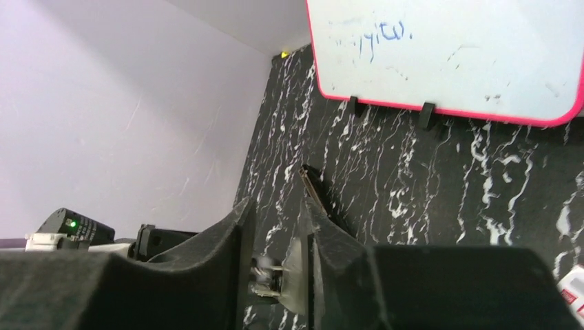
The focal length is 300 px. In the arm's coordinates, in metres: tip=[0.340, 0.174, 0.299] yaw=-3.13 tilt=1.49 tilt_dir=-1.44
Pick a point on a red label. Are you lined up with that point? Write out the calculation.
Red label: pixel (568, 295)
Where the gripper would land if lowered vertically: (516, 271)
Error right in the image ≈ 0.105 m
Error up in the image ≈ -0.059 m
Image right, in the arm's axes = (cos(yaw), sin(yaw)) = (cos(-3.13), sin(-3.13)) = (-1.000, -0.012)
Image up, in the arm's axes = (-sin(yaw), cos(yaw)) = (0.012, -1.000)
Move = error right · image right + error up · image up = 0.105 · (-1.000, -0.012) + (-0.059) · (0.012, -1.000) = (-0.106, 0.058) m
Goal = tip + move = (0.340, 0.174) + (-0.106, 0.058) = (0.234, 0.232) m
Distance to move = √((-0.106)² + 0.058²) = 0.121 m
Lined up (within 0.02 m)? 0.121 ≥ 0.02, so no
